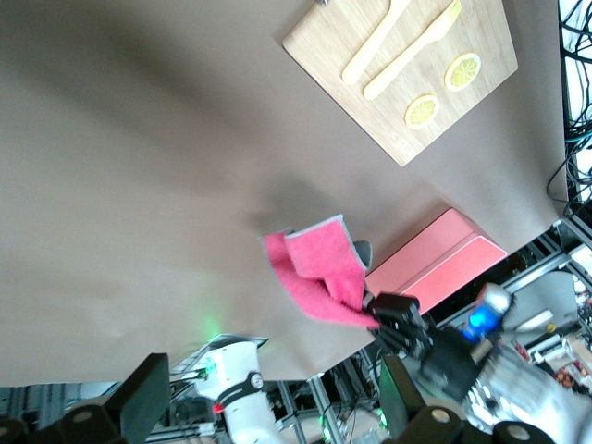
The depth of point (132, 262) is 0.61 meters.
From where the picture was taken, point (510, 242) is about 1.21 meters away.
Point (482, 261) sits 0.96 meters from the camera.
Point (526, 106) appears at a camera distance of 0.68 meters.
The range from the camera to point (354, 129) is 0.57 meters.
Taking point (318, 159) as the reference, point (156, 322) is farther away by 0.19 meters.
